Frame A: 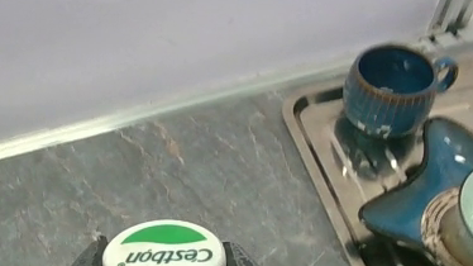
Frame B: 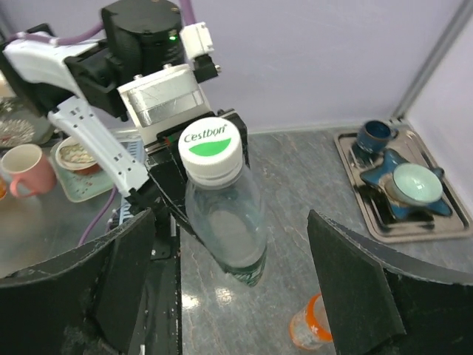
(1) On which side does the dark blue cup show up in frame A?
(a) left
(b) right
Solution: (b)
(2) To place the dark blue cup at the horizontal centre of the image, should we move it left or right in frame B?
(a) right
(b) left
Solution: (b)
